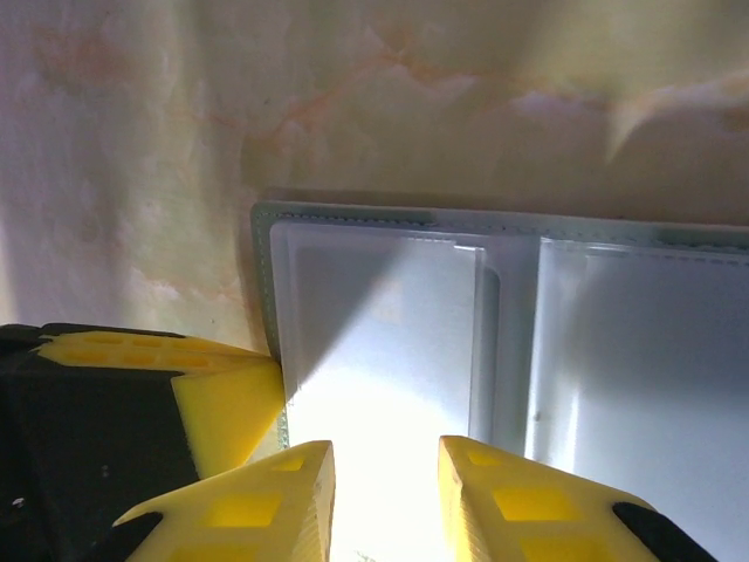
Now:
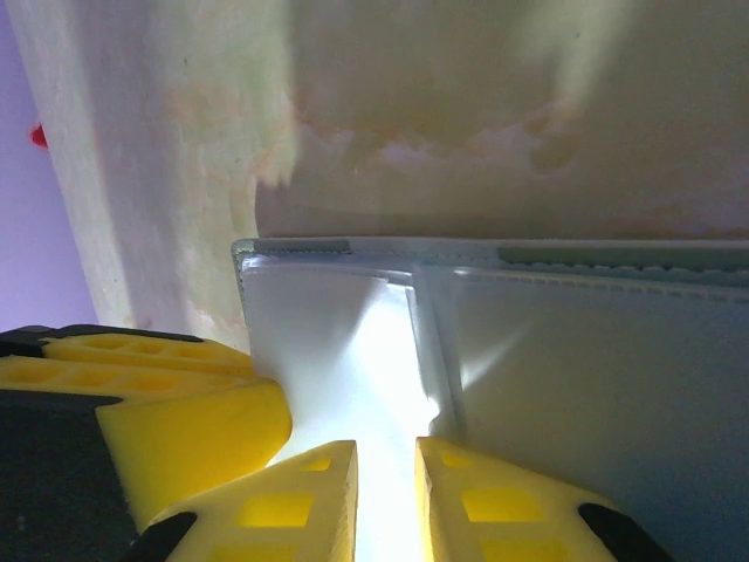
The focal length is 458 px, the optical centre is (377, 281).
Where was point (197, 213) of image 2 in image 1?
[176, 163]
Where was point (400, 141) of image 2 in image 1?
[546, 92]
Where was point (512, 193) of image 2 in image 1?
[688, 152]
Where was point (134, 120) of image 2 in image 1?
[71, 42]
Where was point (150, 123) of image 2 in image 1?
[105, 48]
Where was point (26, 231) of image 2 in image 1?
out of view
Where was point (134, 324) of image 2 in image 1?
[11, 303]
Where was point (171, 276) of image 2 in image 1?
[105, 241]
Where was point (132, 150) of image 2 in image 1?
[60, 81]
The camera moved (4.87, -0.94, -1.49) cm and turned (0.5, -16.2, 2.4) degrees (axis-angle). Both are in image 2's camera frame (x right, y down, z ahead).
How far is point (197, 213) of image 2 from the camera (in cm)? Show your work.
In image 1: (176, 163)
Lens distortion: small
Without the rotation = (176, 163) rotated by (-0.5, 16.2, -2.4) degrees = (313, 181)
Parallax in x = 313 - 197 = 116 px
Pixels from centre = 313 - 377 = -64 px
Depth = (focal length * move right - pixels from centre * move ahead) / parallax = (458 * 4.87 - (-64) * (-1.49)) / 116 = (2230.46 - 95.36) / 116 = 2135.1 / 116 = 18.4 cm
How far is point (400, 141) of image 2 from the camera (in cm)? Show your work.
In image 1: (546, 92)
Lens distortion: small
Without the rotation = (546, 92) rotated by (-0.5, 16.2, -2.4) degrees = (704, 55)
Parallax in x = 704 - 400 = 304 px
Pixels from centre = 704 - 377 = 327 px
Depth = (focal length * move right - pixels from centre * move ahead) / parallax = (458 * 4.87 - 327 * (-1.49)) / 304 = (2230.46 - (-487.23)) / 304 = 2717.69 / 304 = 8.9 cm
